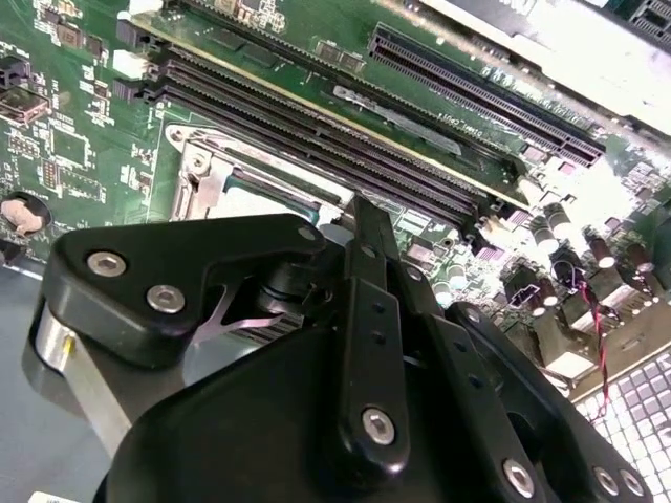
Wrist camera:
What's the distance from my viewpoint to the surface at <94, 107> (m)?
0.171 m or so.

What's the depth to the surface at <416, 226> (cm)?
Its depth is about 18.7 cm.

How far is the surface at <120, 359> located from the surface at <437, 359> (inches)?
It's about 2.5 in.

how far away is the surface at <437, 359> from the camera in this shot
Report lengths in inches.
It's roughly 3.5 in from the lens.

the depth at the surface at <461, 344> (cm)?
9.6 cm.

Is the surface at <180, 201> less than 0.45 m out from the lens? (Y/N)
Y

